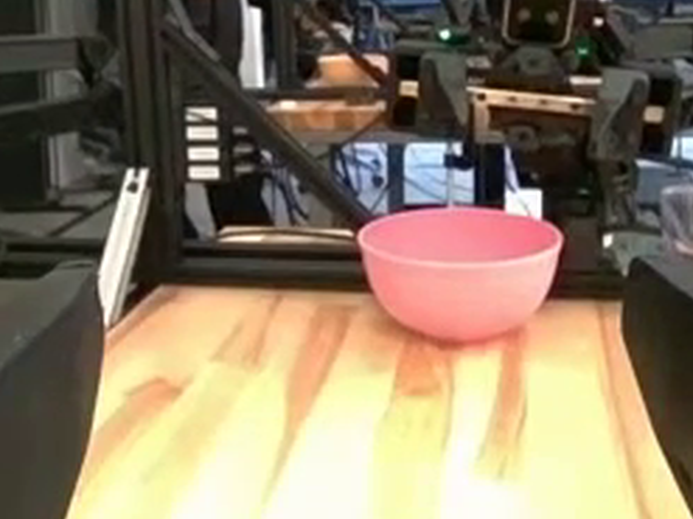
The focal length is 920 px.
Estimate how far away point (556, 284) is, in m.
0.740
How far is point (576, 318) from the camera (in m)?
0.703
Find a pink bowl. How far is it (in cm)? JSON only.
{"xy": [439, 290], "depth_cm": 62.7}
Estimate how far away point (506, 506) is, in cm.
45.8
